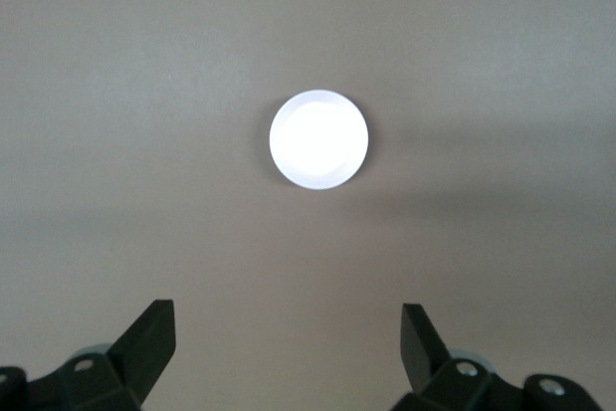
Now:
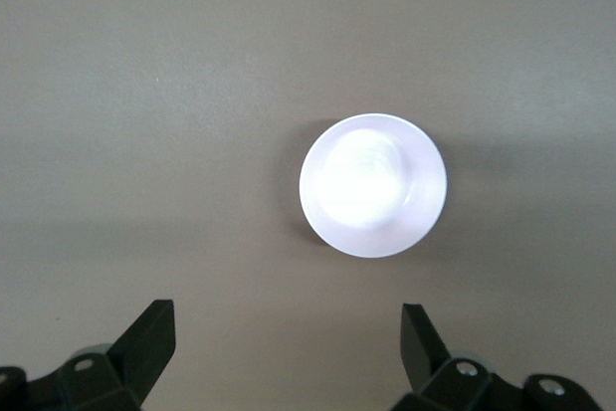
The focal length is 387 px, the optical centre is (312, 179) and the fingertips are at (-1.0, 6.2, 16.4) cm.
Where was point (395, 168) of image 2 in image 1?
[338, 130]
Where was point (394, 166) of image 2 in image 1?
[338, 129]
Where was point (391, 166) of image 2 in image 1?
[336, 129]
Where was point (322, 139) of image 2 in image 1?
[282, 112]
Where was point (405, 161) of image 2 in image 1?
[344, 125]
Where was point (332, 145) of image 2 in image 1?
[292, 116]
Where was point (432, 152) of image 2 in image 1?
[360, 119]
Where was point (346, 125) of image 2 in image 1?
[300, 100]
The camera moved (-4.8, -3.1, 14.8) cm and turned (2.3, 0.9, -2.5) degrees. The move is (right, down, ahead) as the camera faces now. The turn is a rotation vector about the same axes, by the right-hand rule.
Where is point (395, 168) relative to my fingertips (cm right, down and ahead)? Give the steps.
In image 1: (338, 130)
Lens distortion: small
Without the rotation = (338, 130) rotated by (-2.3, -0.9, 2.5) degrees = (334, 147)
Parallax in x = 334 - 395 = -61 px
Pixels from centre = 334 - 312 = 22 px
Depth = (focal length * move right - pixels from centre * move ahead) / parallax = (387 * (-4.8) - 22 * 14.8) / (-61) = (-1857.6 - 325.6) / (-61) = -2183.2 / (-61) = 35.8 cm
Right of the camera = (x - centre x) * depth / focal length = (395 - 312) * 35.8 / 387 = 7.7 cm
Down from the camera = (y - centre y) * depth / focal length = (168 - 179) * 35.8 / 387 = -1.0 cm
Offset = (right, down, depth) - fingertips = (7.7, -1.0, 35.8) - (-1.0, 6.2, 16.4) = (8.7, -7.2, 19.4) cm
Between the fingers? no
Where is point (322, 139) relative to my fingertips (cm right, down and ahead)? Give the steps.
In image 1: (282, 112)
Lens distortion: small
Without the rotation = (282, 112) rotated by (-2.3, -0.9, 2.5) degrees = (279, 126)
Parallax in x = 279 - 322 = -43 px
Pixels from centre = 279 - 312 = -33 px
Depth = (focal length * move right - pixels from centre * move ahead) / parallax = (387 * (-4.8) - (-33) * 14.8) / (-43) = (-1857.6 - (-488.4)) / (-43) = -1369.2 / (-43) = 31.8 cm
Right of the camera = (x - centre x) * depth / focal length = (322 - 312) * 31.8 / 387 = 0.8 cm
Down from the camera = (y - centre y) * depth / focal length = (139 - 179) * 31.8 / 387 = -3.3 cm
Offset = (right, down, depth) - fingertips = (0.8, -3.3, 31.8) - (-1.0, 6.2, 16.4) = (1.8, -9.5, 15.4) cm
Between the fingers? no
